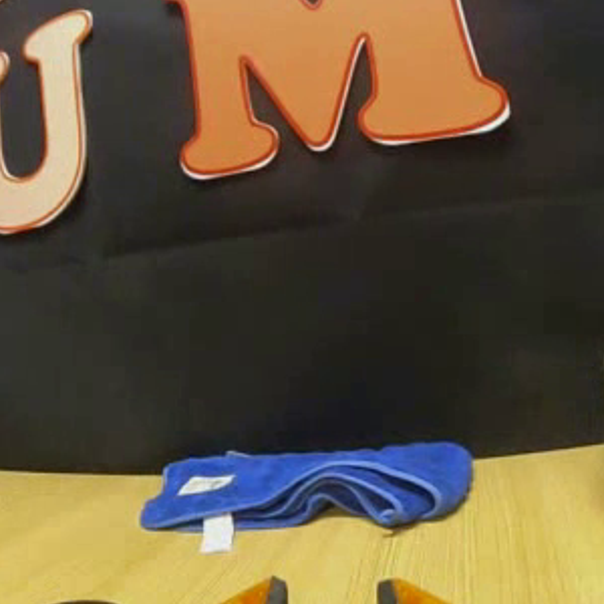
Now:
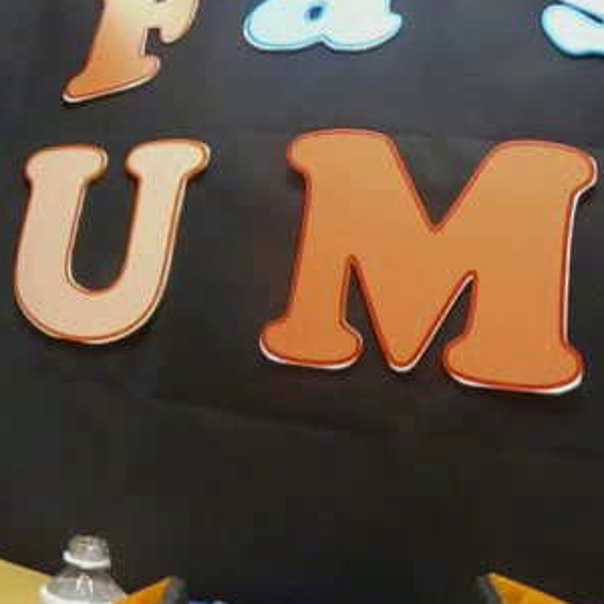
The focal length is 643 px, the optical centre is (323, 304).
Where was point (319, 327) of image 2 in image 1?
[232, 132]
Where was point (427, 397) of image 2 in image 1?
[360, 171]
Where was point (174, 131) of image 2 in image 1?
[56, 11]
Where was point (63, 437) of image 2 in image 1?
[43, 324]
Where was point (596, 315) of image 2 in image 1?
[507, 45]
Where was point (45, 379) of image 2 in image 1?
[15, 277]
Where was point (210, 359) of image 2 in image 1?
[146, 200]
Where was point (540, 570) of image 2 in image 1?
[537, 332]
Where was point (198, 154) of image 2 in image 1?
[81, 20]
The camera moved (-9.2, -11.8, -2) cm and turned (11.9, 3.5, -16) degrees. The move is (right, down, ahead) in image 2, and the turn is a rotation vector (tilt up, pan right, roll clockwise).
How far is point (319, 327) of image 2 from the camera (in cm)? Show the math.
Same point in image 1: (232, 132)
Lens distortion: too large to triangulate
Estimated depth ≈ 72.6 cm
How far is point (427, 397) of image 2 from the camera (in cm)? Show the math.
Same point in image 1: (360, 171)
Lens distortion: too large to triangulate
Estimated depth ≈ 67.8 cm
